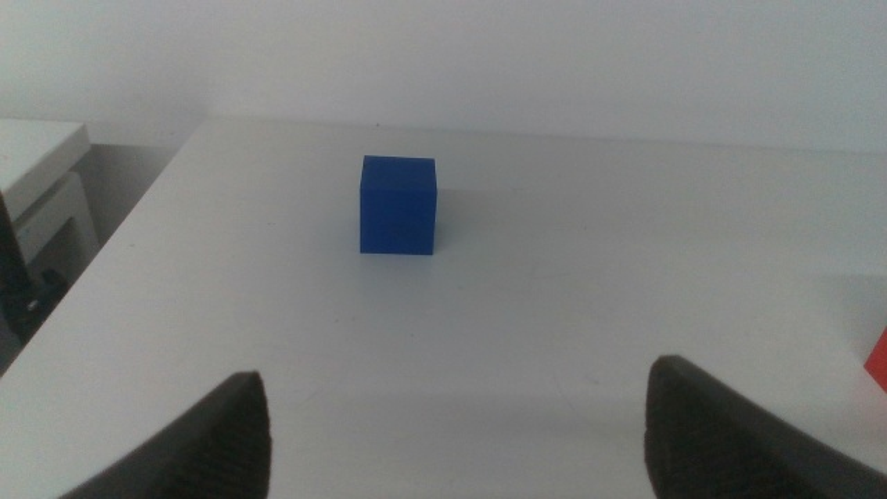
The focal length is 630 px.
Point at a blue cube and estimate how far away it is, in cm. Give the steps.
Position in the image: (399, 205)
Edge pixels: (395, 254), (399, 157)
Size in the image = sqrt((399 - 395)**2 + (254 - 157)**2) = 97 px
True size ~ 6.9 cm
Distance = focal length * true size / size in the image = 630 * 6.9 / 97 = 44.8 cm
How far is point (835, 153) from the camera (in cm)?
64.4
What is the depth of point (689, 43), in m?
0.590
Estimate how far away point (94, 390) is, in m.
0.317
